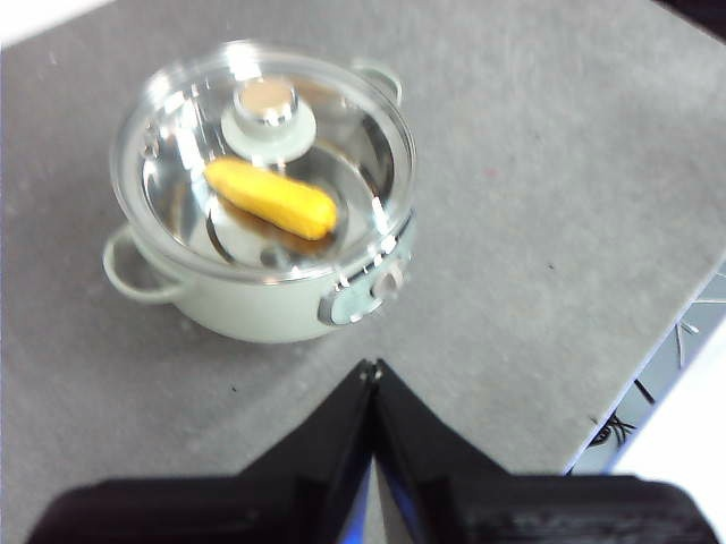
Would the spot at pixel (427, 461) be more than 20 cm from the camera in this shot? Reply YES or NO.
NO

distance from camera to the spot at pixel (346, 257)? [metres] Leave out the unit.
0.384

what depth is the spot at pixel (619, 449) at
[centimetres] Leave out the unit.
47.9

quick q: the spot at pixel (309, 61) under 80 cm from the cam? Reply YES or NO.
YES

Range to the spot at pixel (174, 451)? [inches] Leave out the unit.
17.1

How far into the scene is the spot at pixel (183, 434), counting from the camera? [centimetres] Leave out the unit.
44.2

